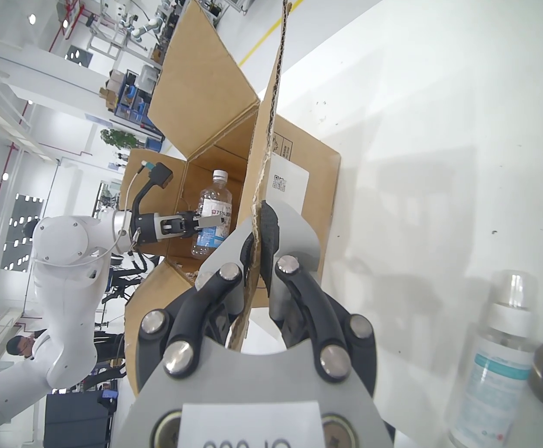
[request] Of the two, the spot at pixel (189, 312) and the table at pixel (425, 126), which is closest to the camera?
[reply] spot at pixel (189, 312)
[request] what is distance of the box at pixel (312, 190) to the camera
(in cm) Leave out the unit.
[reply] 27.6
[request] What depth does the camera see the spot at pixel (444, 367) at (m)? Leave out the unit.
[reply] 0.188
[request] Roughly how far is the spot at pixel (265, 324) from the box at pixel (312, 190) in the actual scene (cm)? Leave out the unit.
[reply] 26.9
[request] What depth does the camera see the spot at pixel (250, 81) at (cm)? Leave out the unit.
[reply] 214.3
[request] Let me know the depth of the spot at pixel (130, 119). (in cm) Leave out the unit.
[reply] 506.6
